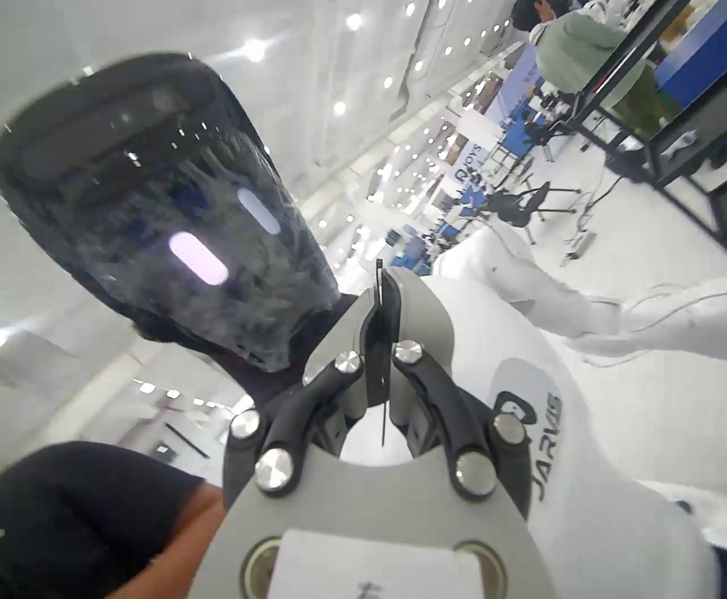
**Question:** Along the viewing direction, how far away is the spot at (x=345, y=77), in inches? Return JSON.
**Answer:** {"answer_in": 158.3}

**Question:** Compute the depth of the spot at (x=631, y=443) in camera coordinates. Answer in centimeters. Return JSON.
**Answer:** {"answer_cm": 106.8}

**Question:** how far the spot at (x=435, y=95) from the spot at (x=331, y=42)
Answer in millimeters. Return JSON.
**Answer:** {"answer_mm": 3179}

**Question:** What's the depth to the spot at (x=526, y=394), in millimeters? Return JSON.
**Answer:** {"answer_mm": 191}

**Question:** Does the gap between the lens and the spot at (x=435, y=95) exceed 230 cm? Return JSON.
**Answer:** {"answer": true}

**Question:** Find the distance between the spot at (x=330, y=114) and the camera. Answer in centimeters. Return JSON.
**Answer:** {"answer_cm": 431.9}

